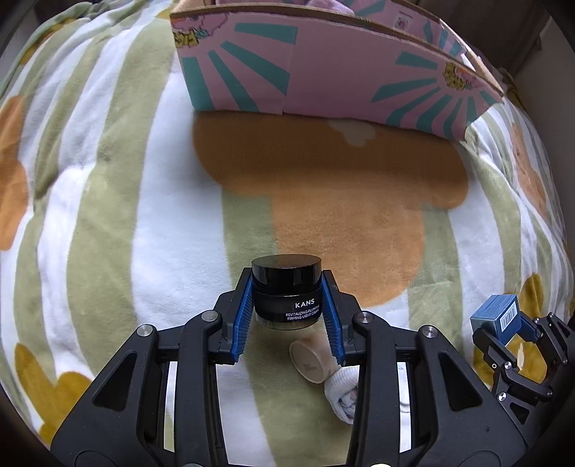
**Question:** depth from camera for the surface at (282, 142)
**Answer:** approx. 17.2 centimeters

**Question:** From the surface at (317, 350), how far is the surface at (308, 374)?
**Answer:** approx. 2.3 centimeters

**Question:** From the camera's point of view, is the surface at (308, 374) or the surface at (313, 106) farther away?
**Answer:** the surface at (313, 106)

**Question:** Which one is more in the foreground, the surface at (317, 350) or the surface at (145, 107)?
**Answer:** the surface at (317, 350)

